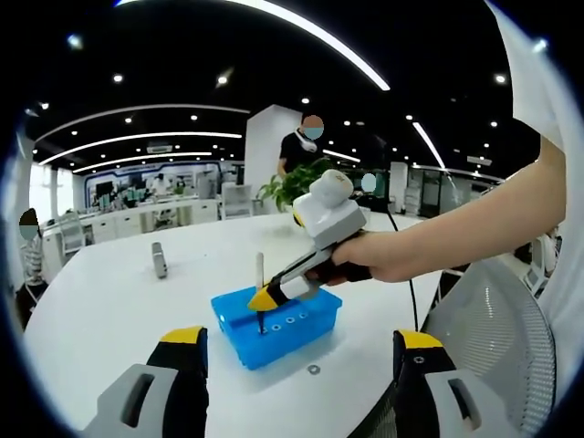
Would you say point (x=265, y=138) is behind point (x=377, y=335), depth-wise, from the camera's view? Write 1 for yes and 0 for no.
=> 1
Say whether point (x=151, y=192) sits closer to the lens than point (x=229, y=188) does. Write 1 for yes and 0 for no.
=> 0
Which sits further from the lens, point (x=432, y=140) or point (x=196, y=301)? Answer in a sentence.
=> Comparing how far point (x=196, y=301) and point (x=432, y=140) are from the camera, the farther is point (x=432, y=140).
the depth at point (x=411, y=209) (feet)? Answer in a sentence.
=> The photo places point (x=411, y=209) at a depth of 16.6 ft.
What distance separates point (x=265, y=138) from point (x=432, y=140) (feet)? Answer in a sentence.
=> From point (x=265, y=138) to point (x=432, y=140) it is 12.5 ft.
